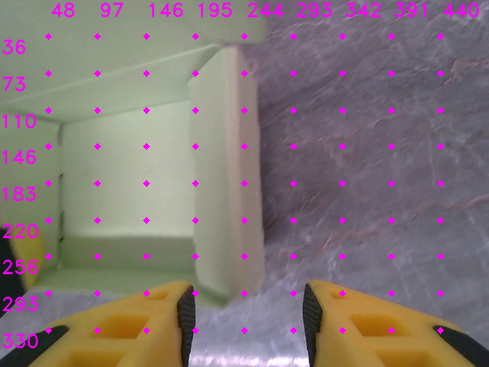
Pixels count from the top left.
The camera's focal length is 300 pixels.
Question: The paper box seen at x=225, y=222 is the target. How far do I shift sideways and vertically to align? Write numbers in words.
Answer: left one centimetre / up zero centimetres

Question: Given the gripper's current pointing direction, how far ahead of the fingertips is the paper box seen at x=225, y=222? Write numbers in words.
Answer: four centimetres

